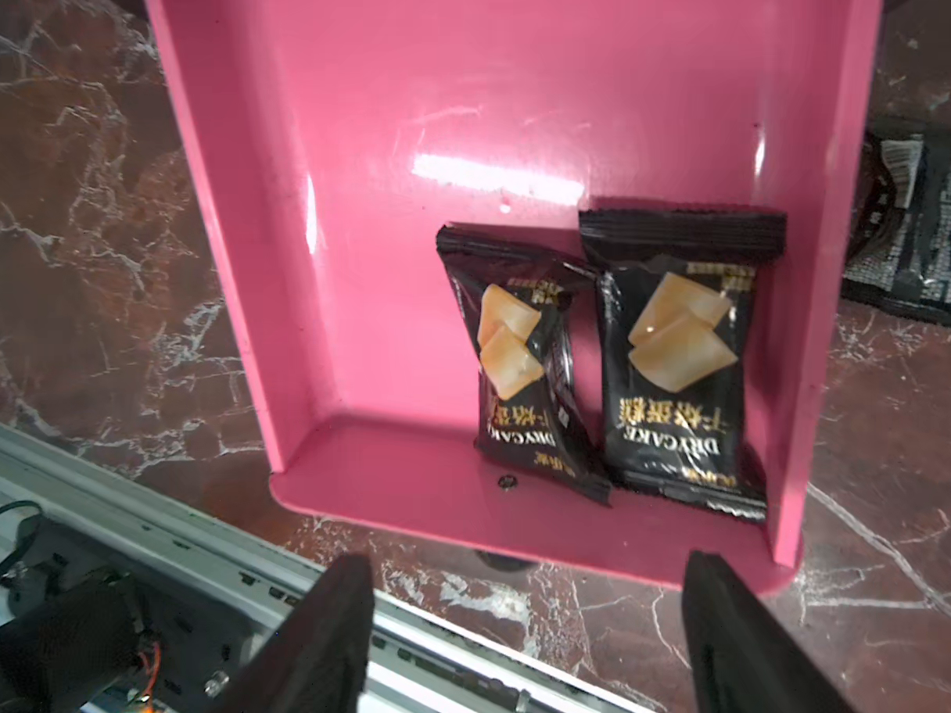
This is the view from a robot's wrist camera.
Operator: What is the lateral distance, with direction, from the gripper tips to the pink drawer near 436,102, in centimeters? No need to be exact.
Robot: Should be 3 cm left.
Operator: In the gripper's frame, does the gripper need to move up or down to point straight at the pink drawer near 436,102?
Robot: Move the gripper up.
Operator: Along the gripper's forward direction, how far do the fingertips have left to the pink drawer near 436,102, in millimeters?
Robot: Approximately 103 mm.
